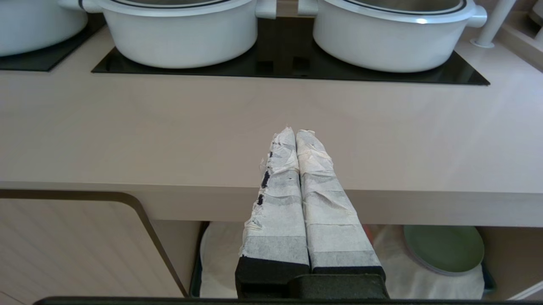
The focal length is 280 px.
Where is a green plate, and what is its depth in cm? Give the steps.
Position in the image: (446, 247)
Edge pixels: (409, 249), (483, 251)
Apparent span = sqrt((483 - 409)^2 + (251 - 249)^2) = 74 px
True span ≈ 19.4 cm
Depth = focal length * true span / apparent span = 280 * 19.4 / 74 = 73.4 cm
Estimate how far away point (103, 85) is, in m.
0.512
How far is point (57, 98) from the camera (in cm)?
48.0
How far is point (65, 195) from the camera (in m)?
0.378
